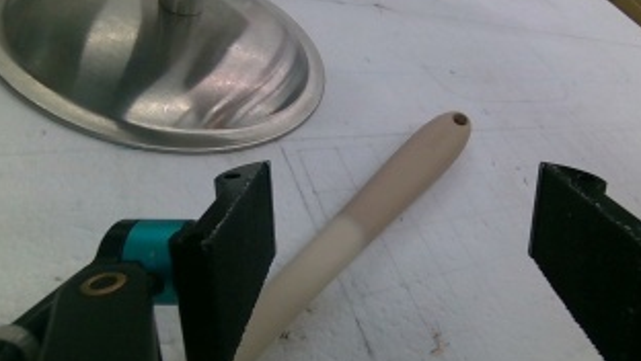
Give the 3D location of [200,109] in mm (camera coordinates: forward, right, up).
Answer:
(184, -48, 29)

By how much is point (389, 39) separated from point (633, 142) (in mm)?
205

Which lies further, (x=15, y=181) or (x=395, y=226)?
(x=395, y=226)

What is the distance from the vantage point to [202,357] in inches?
2.92

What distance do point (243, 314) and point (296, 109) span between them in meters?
0.135

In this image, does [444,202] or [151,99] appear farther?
[444,202]

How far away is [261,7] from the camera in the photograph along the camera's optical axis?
246mm

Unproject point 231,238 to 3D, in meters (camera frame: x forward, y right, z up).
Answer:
(0.079, -0.015, -0.010)

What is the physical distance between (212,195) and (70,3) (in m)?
0.109

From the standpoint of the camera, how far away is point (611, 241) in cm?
7.1

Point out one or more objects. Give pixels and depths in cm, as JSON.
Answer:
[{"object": "wooden utensil handle", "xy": [358, 226], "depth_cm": 16.0}]

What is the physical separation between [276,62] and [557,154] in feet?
0.594

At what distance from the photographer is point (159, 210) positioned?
0.506 ft

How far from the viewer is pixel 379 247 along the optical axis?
0.173 metres

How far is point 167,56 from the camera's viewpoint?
19.3 centimetres

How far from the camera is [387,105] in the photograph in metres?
0.239

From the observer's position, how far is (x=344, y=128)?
215 mm

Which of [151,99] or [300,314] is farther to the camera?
[151,99]
